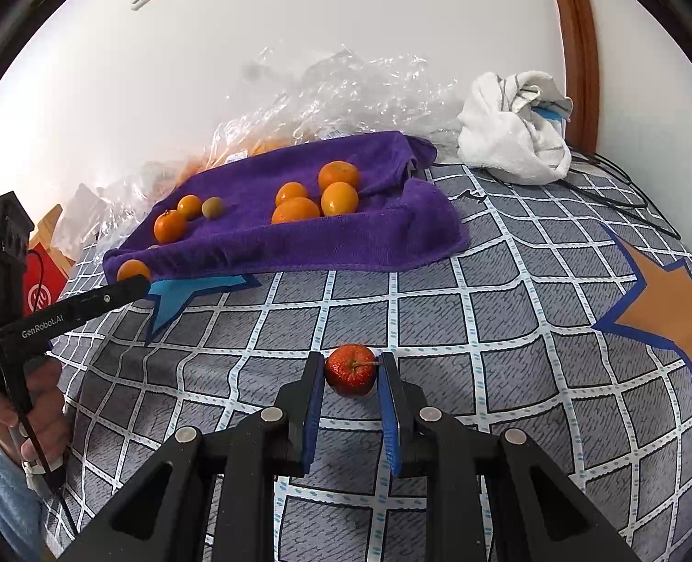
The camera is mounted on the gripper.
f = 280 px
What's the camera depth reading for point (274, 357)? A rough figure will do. 15 cm
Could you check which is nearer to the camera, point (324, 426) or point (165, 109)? point (324, 426)
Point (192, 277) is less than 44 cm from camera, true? yes
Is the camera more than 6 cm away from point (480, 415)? yes
